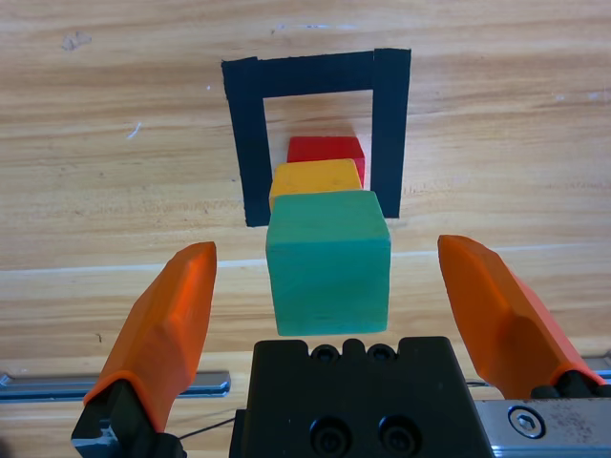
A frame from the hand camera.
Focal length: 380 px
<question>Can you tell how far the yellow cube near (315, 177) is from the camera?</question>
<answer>Around 17.0 cm.</answer>
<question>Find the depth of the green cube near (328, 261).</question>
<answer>About 11.9 cm from the camera.</answer>
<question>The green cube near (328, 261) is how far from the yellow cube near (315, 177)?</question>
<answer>Roughly 6.1 cm in a straight line.</answer>
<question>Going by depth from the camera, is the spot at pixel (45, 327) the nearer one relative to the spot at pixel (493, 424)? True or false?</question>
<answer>false</answer>
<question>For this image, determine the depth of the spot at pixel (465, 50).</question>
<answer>It's about 19.9 cm away.</answer>
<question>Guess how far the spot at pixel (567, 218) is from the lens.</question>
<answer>Approximately 25.0 cm.</answer>
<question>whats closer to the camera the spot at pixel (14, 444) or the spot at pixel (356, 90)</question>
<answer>The spot at pixel (356, 90), it seems.</answer>
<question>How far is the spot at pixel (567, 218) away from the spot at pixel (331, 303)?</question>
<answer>My estimate is 21.0 cm.</answer>
